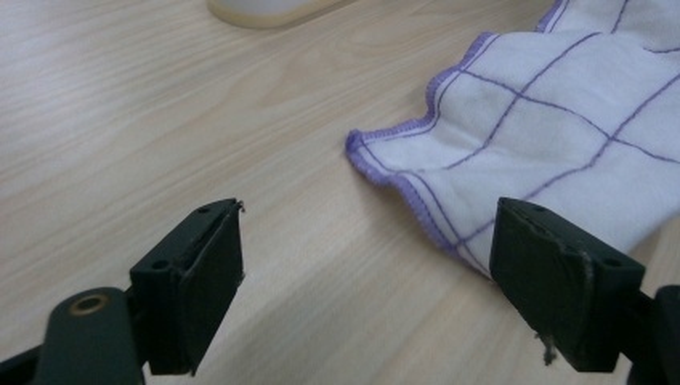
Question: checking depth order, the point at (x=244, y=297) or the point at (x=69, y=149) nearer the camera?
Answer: The point at (x=244, y=297)

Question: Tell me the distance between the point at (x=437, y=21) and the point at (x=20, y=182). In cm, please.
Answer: 28.1 cm

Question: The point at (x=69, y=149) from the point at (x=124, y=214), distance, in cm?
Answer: 4.5 cm

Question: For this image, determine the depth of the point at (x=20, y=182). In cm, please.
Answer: 14.2 cm

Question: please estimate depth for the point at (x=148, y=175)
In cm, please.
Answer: 15.4 cm

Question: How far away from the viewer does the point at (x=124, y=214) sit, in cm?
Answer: 14.1 cm

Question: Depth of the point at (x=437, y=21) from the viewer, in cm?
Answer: 27.6 cm

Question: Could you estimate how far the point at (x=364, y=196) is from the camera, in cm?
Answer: 16.7 cm

